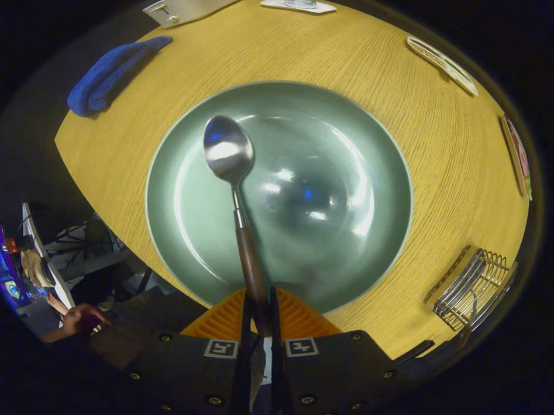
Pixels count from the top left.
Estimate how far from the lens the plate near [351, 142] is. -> 13.6 cm.
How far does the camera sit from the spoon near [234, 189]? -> 14.3 cm.
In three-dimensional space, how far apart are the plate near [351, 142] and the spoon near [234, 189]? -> 10.1 cm.
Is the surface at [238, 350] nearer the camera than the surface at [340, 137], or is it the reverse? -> The surface at [238, 350].
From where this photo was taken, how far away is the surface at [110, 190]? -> 17.8 cm.
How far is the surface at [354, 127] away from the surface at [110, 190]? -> 28.4 cm.
